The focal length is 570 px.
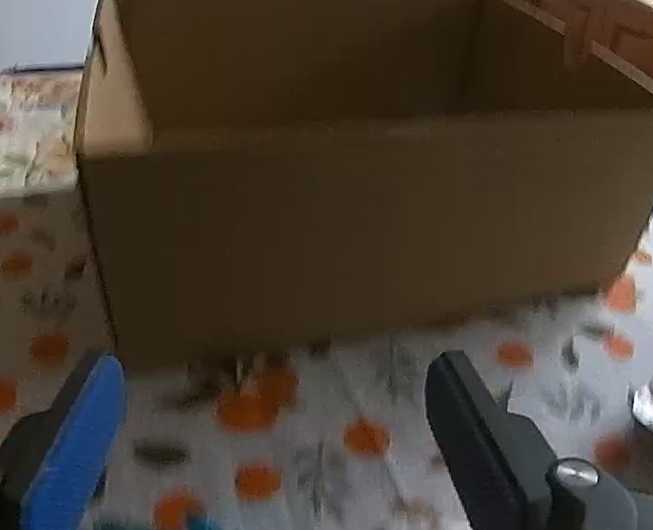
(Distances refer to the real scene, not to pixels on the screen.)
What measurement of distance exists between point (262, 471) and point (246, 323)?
65 millimetres

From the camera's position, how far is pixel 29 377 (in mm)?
237

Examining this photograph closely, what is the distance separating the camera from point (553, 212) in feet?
0.851

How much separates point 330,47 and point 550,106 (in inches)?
6.62

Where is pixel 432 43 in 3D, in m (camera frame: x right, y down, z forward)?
(0.088, -0.175, 0.425)

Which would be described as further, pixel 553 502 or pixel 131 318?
pixel 131 318

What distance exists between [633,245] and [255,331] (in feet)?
0.749

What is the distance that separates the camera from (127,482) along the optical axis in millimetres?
208

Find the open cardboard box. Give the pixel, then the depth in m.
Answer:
[373,231], 0.228 m

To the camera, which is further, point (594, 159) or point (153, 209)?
point (594, 159)

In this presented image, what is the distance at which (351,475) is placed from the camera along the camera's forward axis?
0.736 feet

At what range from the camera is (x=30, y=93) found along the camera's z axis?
992mm

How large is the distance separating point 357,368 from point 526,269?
0.102 metres

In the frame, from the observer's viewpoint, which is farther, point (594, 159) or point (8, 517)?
point (594, 159)

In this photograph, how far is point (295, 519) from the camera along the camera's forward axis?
0.206 metres

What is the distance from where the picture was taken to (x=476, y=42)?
0.432 metres

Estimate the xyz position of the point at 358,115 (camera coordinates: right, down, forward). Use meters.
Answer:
(0.027, -0.121, 0.450)

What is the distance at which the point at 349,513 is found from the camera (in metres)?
0.211
